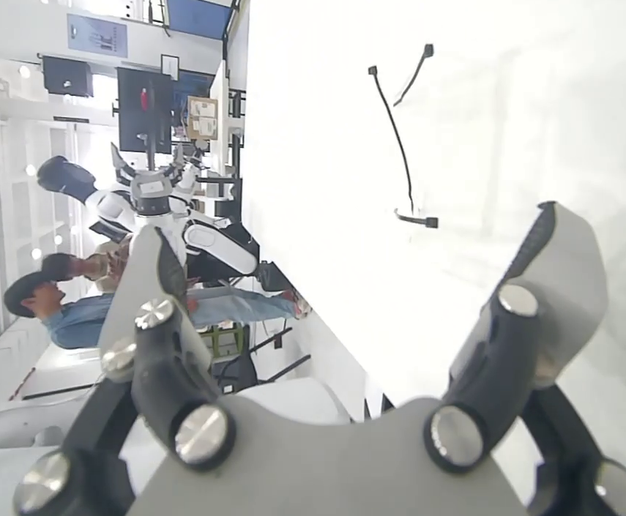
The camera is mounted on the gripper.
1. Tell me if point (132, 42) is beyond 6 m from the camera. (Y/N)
N.
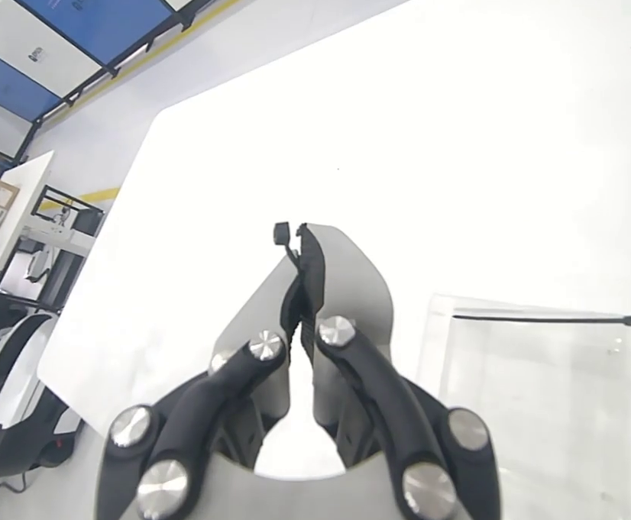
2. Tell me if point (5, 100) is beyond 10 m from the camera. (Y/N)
N.
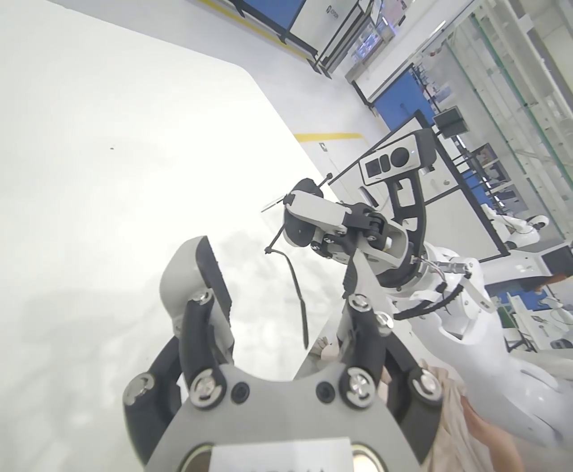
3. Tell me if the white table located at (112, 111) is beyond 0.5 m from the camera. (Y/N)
N.
